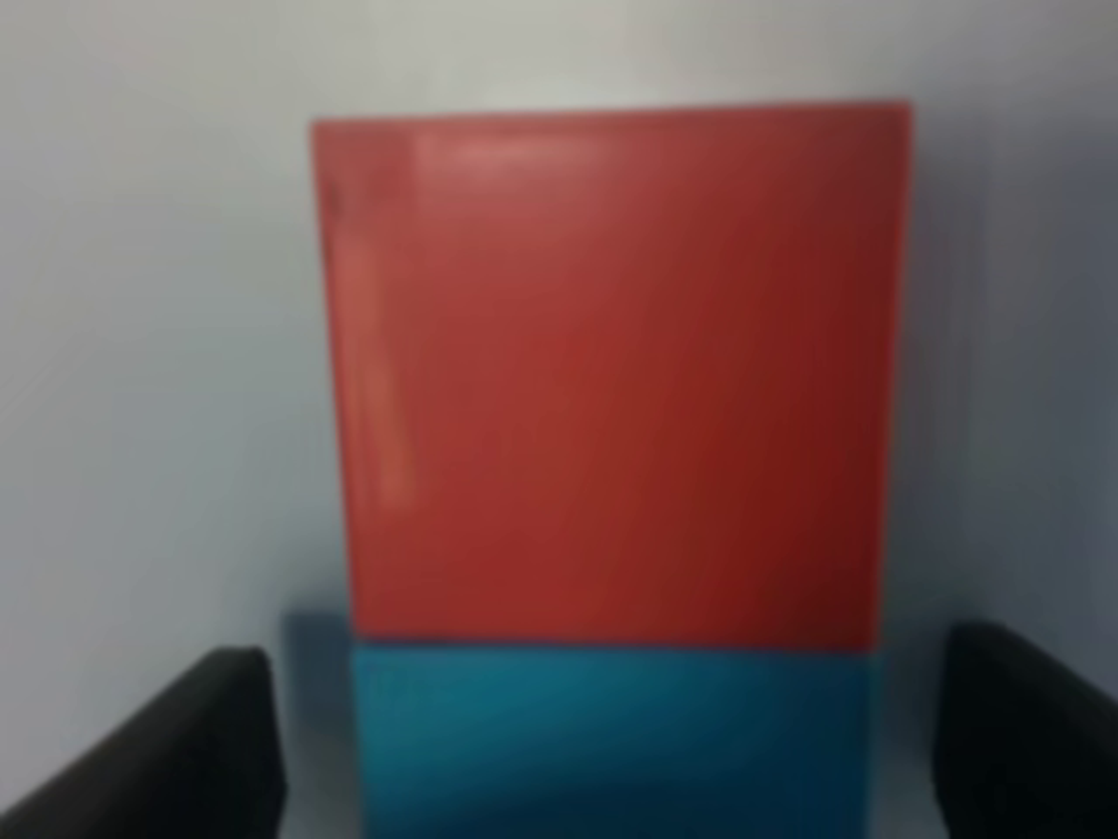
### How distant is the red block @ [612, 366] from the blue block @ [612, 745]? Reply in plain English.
approx 3.6 cm

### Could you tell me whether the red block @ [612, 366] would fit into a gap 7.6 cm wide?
Yes.

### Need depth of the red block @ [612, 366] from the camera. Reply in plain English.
Around 8.6 cm.

